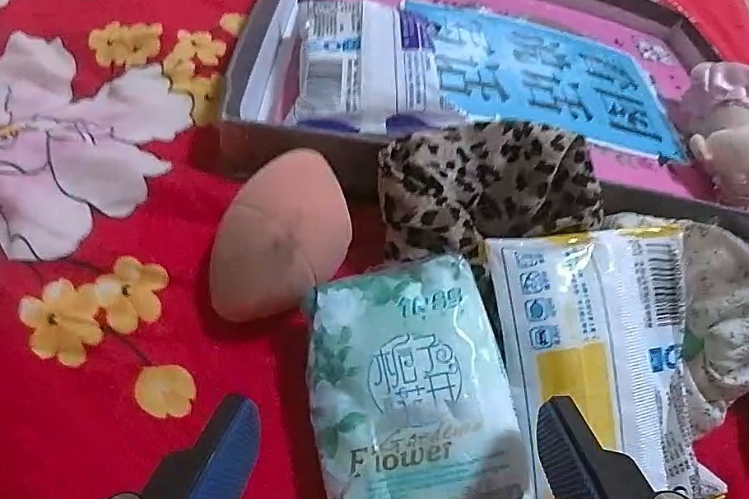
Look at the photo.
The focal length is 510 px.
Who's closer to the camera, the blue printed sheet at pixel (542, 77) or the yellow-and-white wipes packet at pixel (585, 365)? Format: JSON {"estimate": "yellow-and-white wipes packet"}
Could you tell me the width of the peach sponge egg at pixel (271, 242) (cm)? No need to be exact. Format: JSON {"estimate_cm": 4}
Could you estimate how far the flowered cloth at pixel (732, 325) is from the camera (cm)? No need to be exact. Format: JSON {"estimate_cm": 15}
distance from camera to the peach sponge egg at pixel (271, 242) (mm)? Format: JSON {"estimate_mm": 139}
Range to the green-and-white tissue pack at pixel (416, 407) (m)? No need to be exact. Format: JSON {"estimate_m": 0.13}
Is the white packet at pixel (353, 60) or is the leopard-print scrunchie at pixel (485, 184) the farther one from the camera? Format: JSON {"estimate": "white packet"}
